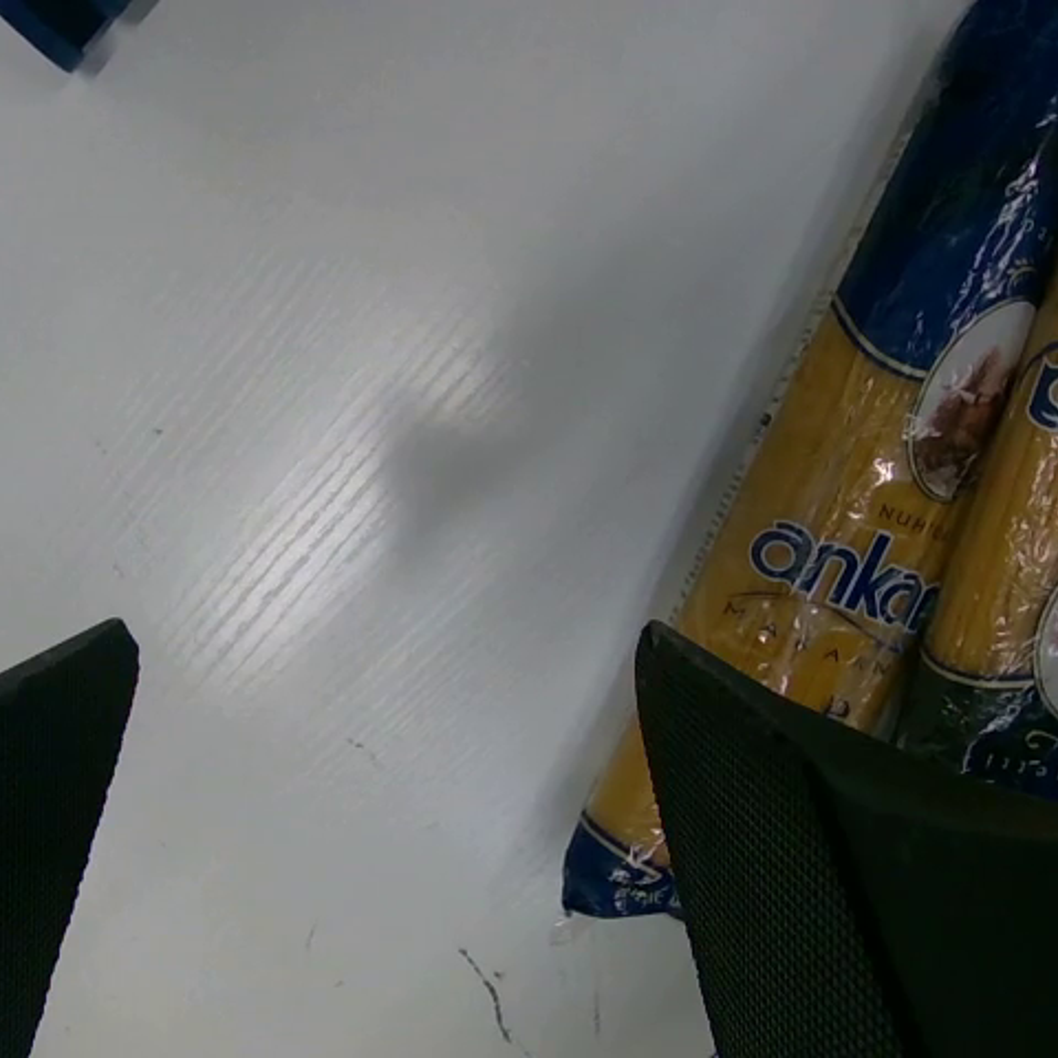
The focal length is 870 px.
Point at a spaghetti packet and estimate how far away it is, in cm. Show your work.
Location: (814, 594)
Edge pixels: (831, 304), (1009, 381)
Apparent span = √((1009 - 831)² + (381 - 304)²) = 194 px
Real span ≈ 5.0 cm
Distance = focal length × real span / apparent span = 870 × 5.0 / 194 = 22.4 cm
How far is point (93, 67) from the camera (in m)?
0.268
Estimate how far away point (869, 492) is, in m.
0.234
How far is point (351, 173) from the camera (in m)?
0.264
